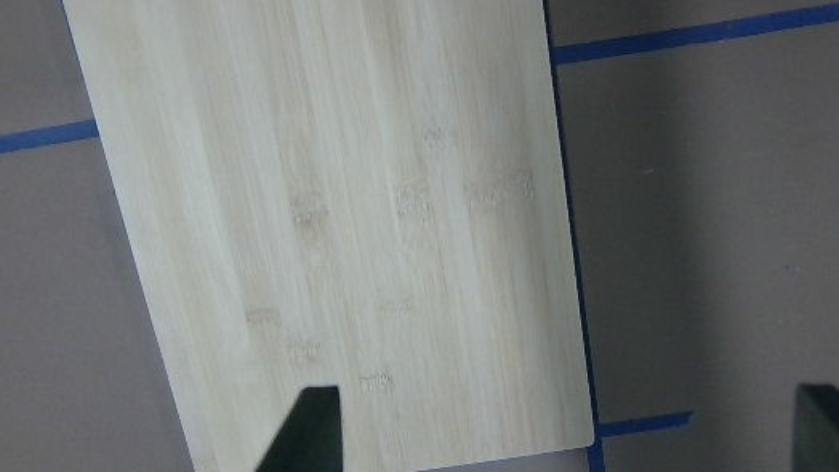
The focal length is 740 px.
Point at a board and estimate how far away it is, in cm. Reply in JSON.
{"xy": [319, 88], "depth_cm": 39.0}
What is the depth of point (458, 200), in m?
0.408
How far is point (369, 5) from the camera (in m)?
0.381
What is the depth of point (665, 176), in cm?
41.9
